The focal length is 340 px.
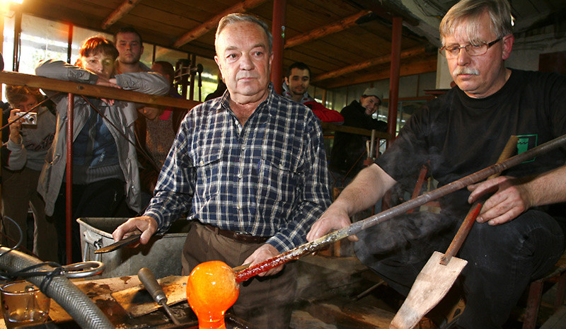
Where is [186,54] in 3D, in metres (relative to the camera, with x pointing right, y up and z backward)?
(-2.65, 3.00, -9.44)

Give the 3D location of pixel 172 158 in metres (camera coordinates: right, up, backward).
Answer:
(-0.78, 0.05, -2.44)

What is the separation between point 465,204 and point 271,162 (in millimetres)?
1312

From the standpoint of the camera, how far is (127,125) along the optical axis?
11.0 ft

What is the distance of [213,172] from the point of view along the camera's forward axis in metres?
2.28

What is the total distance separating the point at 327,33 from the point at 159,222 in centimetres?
697

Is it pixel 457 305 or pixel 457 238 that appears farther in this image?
pixel 457 305

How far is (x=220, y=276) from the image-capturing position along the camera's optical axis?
1303 millimetres

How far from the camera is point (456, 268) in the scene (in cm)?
148

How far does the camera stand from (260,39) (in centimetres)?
228

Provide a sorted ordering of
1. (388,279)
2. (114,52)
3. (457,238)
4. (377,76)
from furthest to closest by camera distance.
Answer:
1. (377,76)
2. (114,52)
3. (388,279)
4. (457,238)

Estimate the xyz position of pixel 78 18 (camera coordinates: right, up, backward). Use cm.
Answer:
(-448, 320, -756)

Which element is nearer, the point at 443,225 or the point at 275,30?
the point at 443,225

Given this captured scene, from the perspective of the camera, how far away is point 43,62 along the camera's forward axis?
290 centimetres

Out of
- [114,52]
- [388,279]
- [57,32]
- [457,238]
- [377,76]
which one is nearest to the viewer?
[457,238]

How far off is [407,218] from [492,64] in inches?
49.3

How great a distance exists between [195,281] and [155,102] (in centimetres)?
253

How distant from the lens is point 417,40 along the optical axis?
891 centimetres

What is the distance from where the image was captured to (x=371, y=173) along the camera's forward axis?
7.76 feet

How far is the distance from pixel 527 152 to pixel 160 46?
899cm

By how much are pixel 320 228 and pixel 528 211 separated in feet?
3.57

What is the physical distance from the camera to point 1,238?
3.81 metres
